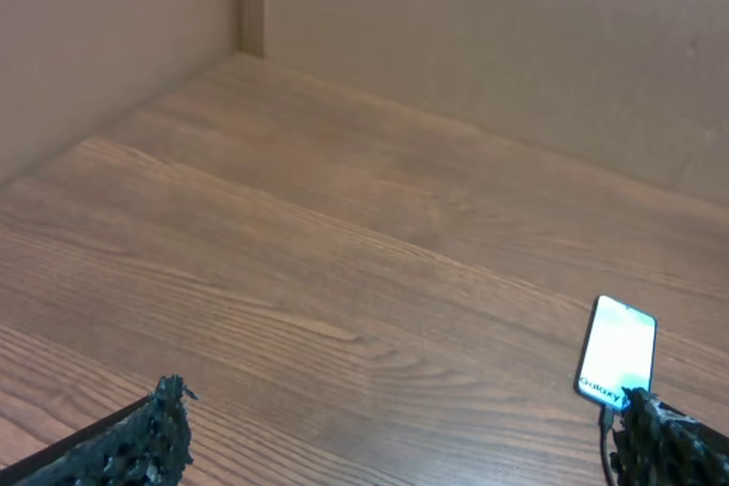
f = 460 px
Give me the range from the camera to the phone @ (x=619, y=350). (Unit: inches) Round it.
21 inches.
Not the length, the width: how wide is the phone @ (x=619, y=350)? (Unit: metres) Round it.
0.08 metres.
